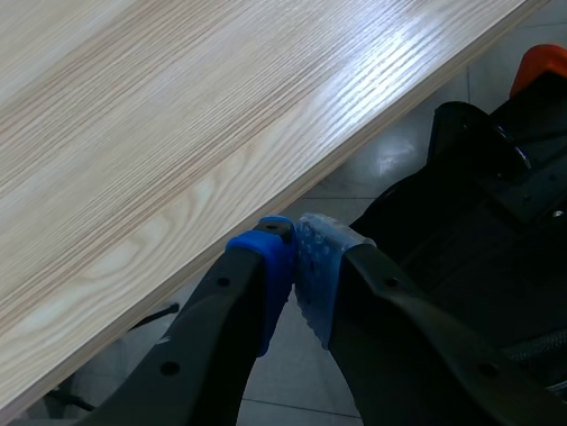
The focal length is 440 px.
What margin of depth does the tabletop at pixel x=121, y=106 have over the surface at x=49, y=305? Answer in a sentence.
Compared with the surface at x=49, y=305, the tabletop at pixel x=121, y=106 is farther from the lens by 46 mm.
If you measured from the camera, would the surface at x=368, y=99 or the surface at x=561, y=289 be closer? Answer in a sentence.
Comparing the surface at x=368, y=99 with the surface at x=561, y=289, the nearer to the camera is the surface at x=368, y=99.
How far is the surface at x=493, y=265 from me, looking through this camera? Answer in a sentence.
From where the picture was taken, the surface at x=493, y=265 is about 384 mm away.
